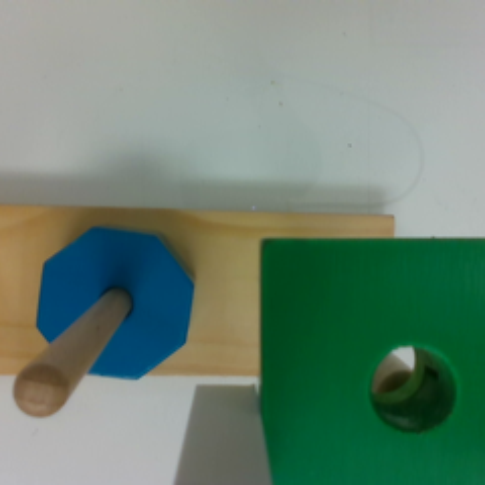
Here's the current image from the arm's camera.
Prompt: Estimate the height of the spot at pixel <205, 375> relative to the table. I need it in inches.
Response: Measured up from the table, the spot at pixel <205, 375> is at 0.7 inches.

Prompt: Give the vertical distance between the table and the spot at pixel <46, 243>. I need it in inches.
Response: The spot at pixel <46, 243> is 0.8 inches above the table.

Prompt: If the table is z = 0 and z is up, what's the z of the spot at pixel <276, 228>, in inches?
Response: The spot at pixel <276, 228> is 0.7 inches above the table.

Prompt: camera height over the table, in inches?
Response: The camera is 13.2 inches above the table.

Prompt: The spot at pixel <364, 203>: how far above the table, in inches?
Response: The spot at pixel <364, 203> is 0.0 inches above the table.

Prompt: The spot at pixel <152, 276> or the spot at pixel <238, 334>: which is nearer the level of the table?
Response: The one that's lower is the spot at pixel <238, 334>.

